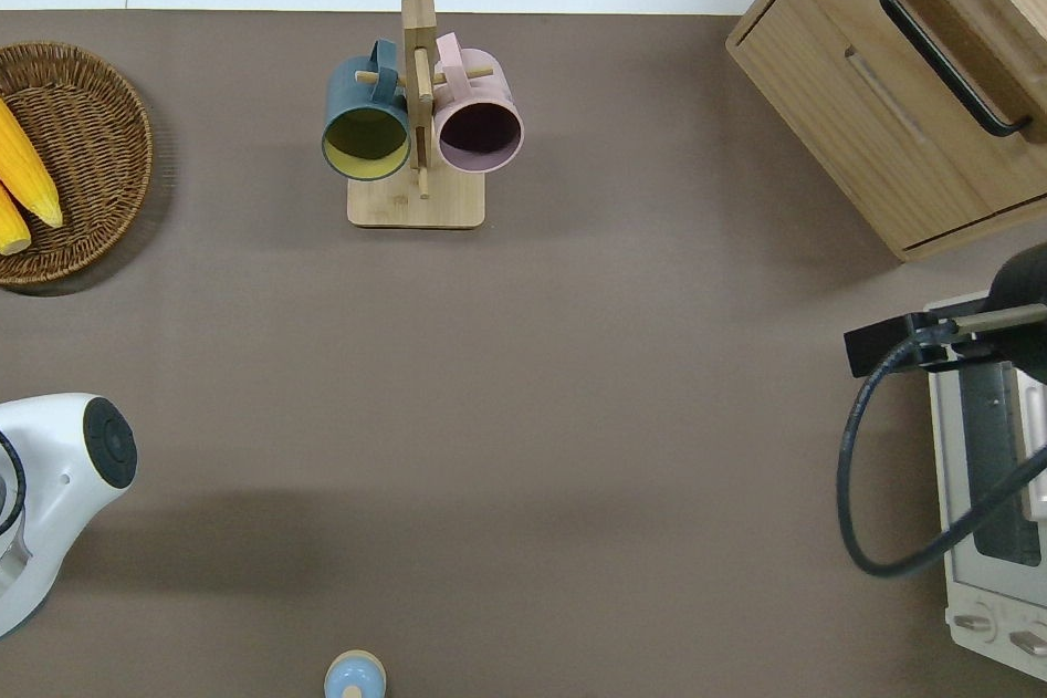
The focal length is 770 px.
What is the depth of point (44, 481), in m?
0.52
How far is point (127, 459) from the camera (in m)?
0.56
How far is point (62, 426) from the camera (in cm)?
52.9
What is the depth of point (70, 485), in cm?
51.8
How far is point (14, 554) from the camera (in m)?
0.48
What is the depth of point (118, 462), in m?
0.55
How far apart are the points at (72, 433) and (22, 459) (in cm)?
3.8
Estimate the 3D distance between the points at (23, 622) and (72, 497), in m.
0.08
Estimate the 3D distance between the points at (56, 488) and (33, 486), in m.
0.02
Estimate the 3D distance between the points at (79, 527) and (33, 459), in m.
0.06
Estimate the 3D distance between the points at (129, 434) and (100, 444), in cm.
4.4
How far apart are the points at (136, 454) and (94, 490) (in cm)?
5.2
